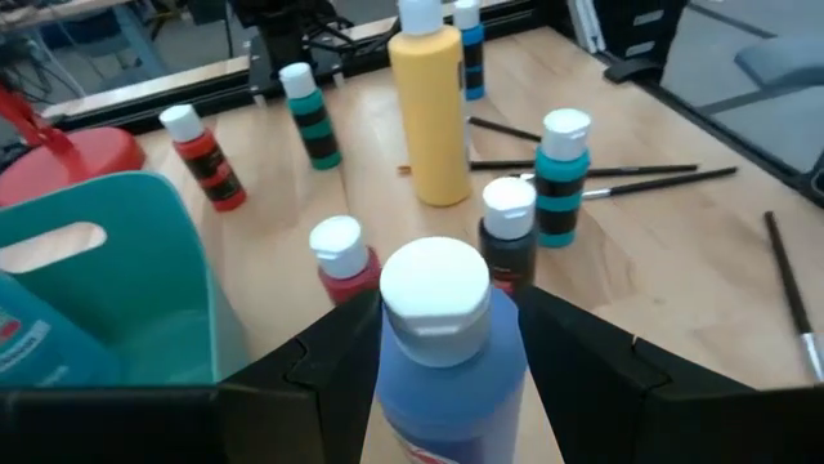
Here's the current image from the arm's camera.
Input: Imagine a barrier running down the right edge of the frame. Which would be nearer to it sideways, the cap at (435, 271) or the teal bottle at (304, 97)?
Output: the cap
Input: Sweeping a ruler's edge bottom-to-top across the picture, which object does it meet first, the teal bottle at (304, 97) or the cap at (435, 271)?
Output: the cap
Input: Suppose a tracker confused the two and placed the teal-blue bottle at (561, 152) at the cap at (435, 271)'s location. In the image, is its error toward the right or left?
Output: left
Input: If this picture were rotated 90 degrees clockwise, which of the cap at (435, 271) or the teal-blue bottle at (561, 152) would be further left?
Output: the cap
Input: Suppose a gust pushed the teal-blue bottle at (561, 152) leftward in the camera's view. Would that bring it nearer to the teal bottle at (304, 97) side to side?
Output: yes
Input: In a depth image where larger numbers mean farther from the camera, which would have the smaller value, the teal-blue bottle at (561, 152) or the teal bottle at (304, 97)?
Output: the teal-blue bottle
